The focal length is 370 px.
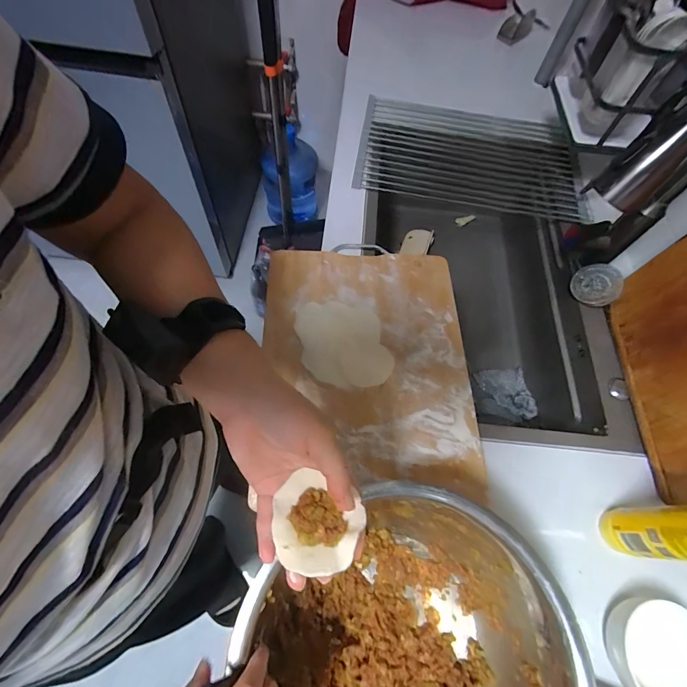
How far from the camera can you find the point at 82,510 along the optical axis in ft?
0.798

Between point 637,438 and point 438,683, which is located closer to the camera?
point 438,683

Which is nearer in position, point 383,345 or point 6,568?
point 6,568

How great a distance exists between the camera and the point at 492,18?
862mm

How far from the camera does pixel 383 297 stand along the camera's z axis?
578 millimetres

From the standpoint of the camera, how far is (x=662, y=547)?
391mm

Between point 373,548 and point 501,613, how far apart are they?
0.145m

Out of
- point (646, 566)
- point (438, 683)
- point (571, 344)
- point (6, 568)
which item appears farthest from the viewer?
point (571, 344)

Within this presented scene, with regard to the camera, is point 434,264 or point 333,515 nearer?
point 333,515

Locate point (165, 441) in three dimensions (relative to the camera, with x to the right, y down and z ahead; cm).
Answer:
(-14.9, 8.2, 31.0)

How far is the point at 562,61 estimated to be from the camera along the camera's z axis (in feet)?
2.562

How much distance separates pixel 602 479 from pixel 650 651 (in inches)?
7.28

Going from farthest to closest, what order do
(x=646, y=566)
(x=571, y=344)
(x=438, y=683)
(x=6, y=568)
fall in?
(x=571, y=344)
(x=646, y=566)
(x=438, y=683)
(x=6, y=568)

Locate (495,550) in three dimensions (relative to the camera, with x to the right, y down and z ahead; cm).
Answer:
(15.0, 20.4, 36.6)

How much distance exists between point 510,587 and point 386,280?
0.422m

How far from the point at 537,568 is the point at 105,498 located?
358 millimetres

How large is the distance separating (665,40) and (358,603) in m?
0.761

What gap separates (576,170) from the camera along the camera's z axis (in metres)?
0.713

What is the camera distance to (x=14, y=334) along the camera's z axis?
0.618ft

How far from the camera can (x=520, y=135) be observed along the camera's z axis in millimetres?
759

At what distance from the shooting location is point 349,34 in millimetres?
1127

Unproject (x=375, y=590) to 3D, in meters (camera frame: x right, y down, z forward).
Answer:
(0.036, 0.281, 0.422)

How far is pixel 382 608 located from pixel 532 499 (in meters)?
0.281
